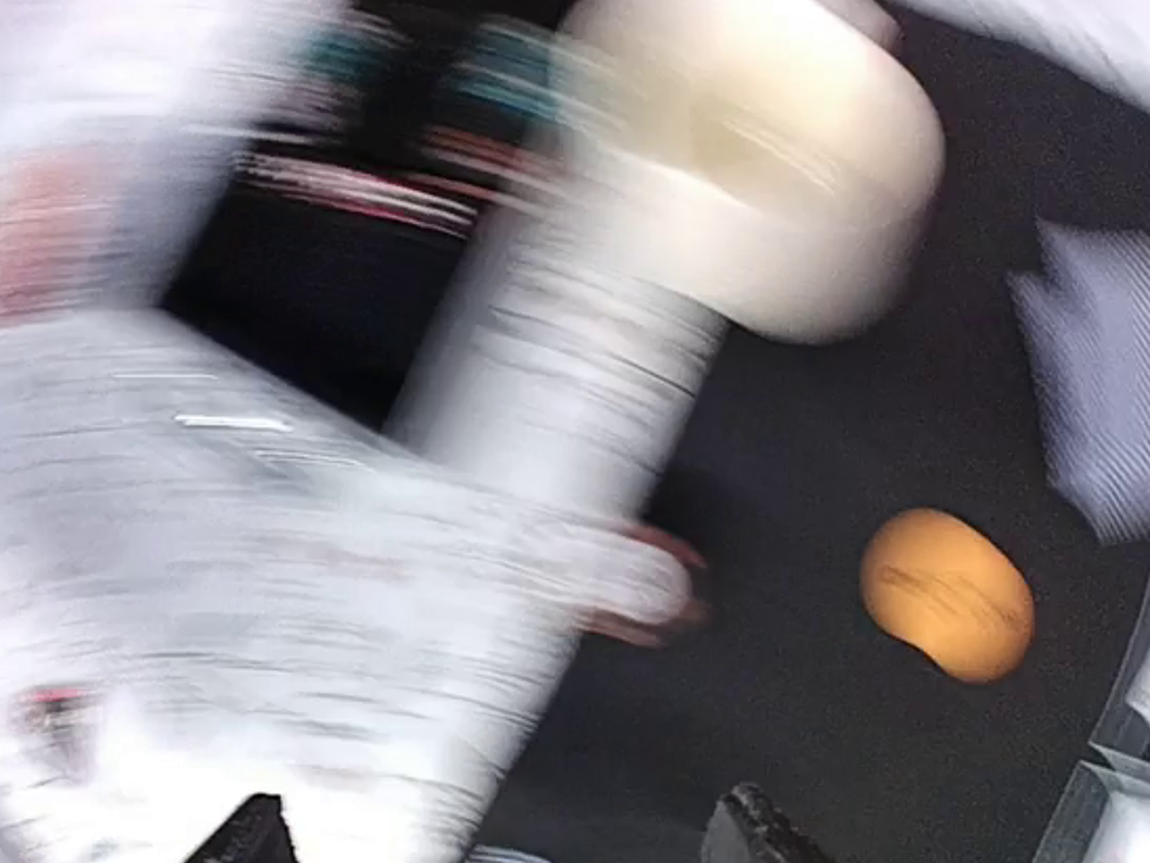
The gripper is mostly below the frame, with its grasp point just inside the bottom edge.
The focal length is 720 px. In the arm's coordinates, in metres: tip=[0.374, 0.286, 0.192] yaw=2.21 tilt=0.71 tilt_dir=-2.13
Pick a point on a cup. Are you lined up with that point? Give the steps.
Cup: pixel (761, 147)
Going straight down, the gripper lands at: (637, 694)
Gap right in the image ≈ 0.059 m
Gap up in the image ≈ 0.164 m
Image right, in the arm's axes = (cos(yaw), sin(yaw)) = (cos(2.21), sin(2.21)) = (-0.597, 0.803)
Image up, in the arm's axes = (-sin(yaw), cos(yaw)) = (-0.803, -0.597)
Move = gap right × image right + gap up × image up = 0.059 × (-0.597, 0.803) + 0.164 × (-0.803, -0.597) = (-0.167, -0.051) m
New position = tip + move = (0.374, 0.286) + (-0.167, -0.051) = (0.207, 0.235) m
Length of the move = √((-0.167)² + (-0.051)²) = 0.175 m
Lined up (within 0.02 m)? 0.175 ≥ 0.02, so no
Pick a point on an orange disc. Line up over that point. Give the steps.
Orange disc: pixel (941, 587)
Going straight down, the gripper lands at: (637, 694)
Gap right in the image ≈ 0.118 m
Gap up in the image ≈ 0.031 m
Image right, in the arm's axes = (cos(yaw), sin(yaw)) = (cos(2.21), sin(2.21)) = (-0.597, 0.803)
Image up, in the arm's axes = (-sin(yaw), cos(yaw)) = (-0.803, -0.597)
Move = gap right × image right + gap up × image up = 0.118 × (-0.597, 0.803) + 0.031 × (-0.803, -0.597) = (-0.095, 0.076) m
New position = tip + move = (0.374, 0.286) + (-0.095, 0.076) = (0.279, 0.362) m
Length of the move = √((-0.095)² + 0.076²) = 0.122 m
Lined up to begin with (within 0.02 m)? 0.122 ≥ 0.02, so no
